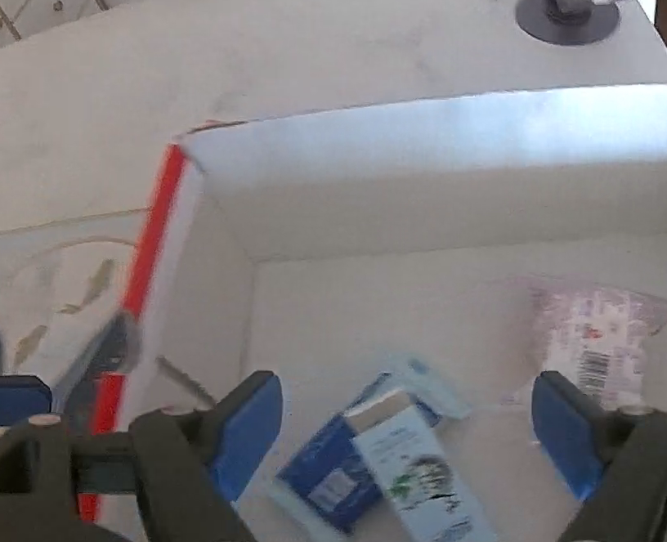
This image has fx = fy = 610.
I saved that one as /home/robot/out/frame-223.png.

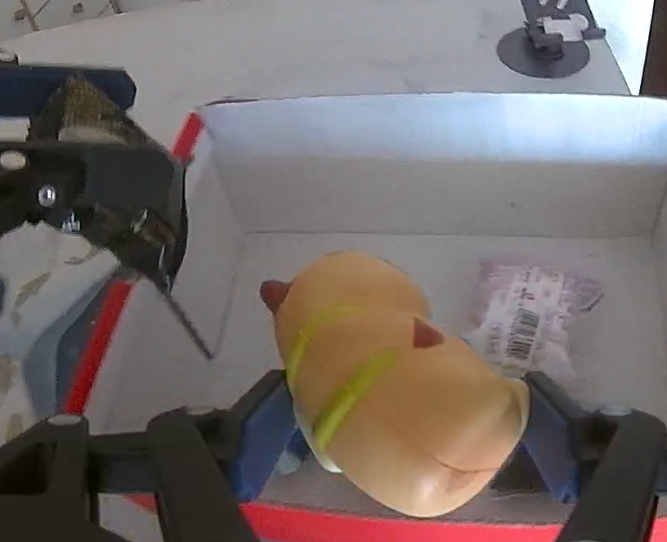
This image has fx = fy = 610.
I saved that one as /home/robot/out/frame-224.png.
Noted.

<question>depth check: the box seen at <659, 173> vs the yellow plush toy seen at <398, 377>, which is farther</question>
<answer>The box.</answer>
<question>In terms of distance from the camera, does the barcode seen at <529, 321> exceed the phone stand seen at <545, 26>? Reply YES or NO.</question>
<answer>NO.</answer>
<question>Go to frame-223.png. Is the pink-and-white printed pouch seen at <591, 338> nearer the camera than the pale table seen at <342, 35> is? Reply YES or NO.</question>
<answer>YES.</answer>
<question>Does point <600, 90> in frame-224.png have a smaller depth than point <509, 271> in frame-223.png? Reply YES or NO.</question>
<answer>NO.</answer>
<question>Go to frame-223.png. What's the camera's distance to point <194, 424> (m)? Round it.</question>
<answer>0.11m.</answer>
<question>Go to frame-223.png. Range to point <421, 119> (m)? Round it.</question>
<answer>0.26m.</answer>
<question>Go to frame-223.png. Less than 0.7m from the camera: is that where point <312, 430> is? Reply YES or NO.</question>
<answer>YES.</answer>
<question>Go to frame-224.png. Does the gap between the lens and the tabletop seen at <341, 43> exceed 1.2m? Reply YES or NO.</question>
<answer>NO.</answer>
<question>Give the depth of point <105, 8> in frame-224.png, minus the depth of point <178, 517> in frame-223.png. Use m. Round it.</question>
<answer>1.26m.</answer>
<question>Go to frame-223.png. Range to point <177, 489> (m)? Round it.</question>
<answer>0.07m.</answer>
